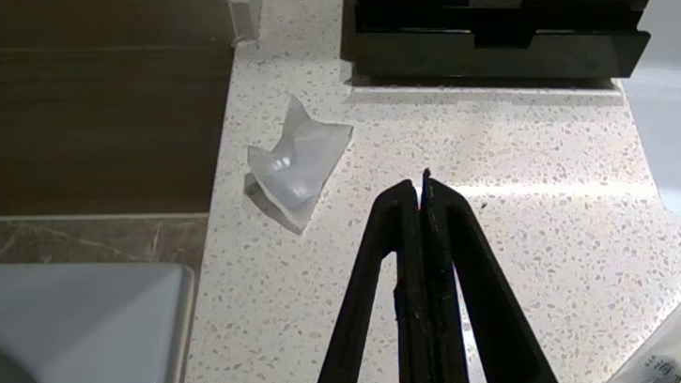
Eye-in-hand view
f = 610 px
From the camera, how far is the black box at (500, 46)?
Roughly 0.451m from the viewpoint.
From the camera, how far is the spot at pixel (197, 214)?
Roughly 0.732m from the viewpoint.
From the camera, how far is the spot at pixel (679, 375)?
Roughly 0.320m from the viewpoint.
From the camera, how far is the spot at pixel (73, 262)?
Roughly 0.698m from the viewpoint.
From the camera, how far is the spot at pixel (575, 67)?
Roughly 0.460m from the viewpoint.
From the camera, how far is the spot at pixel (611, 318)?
Roughly 0.364m from the viewpoint.
